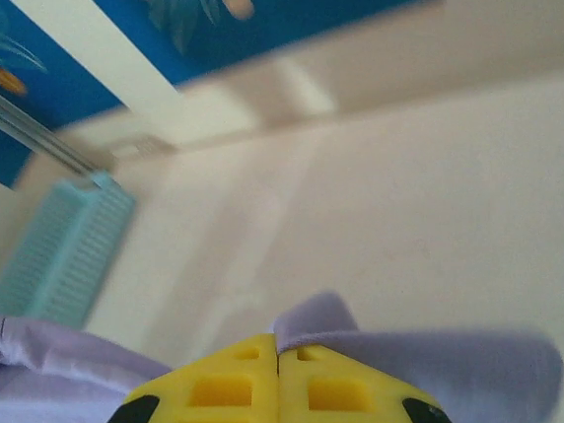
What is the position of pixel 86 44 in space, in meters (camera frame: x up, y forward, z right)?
(0.256, 0.587, -0.301)

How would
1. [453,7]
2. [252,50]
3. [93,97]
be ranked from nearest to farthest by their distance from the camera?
[453,7] < [252,50] < [93,97]

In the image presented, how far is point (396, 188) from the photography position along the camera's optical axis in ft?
1.581

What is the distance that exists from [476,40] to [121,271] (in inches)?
24.90

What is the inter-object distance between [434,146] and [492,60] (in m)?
0.123

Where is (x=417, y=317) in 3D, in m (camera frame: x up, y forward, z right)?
(-0.108, 0.392, 0.137)

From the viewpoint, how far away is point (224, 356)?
0.255ft

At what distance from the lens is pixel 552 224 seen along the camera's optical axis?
14.75 inches

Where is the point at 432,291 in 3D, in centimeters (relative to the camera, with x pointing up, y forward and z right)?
(-8.2, 39.8, 15.4)

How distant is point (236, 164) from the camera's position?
66.5cm

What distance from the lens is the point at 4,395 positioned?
0.787 ft

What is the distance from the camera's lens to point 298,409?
0.197ft

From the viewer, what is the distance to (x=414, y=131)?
0.514m

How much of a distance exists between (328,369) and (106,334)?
0.629m

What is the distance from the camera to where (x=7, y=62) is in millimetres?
658

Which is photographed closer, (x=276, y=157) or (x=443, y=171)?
(x=443, y=171)

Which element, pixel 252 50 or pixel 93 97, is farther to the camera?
pixel 93 97

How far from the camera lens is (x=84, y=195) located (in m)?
0.802

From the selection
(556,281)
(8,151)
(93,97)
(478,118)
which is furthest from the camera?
(8,151)

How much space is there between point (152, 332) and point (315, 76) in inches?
17.33

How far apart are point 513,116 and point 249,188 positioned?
0.366 meters

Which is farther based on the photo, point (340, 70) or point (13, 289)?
point (13, 289)

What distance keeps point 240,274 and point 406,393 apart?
481mm
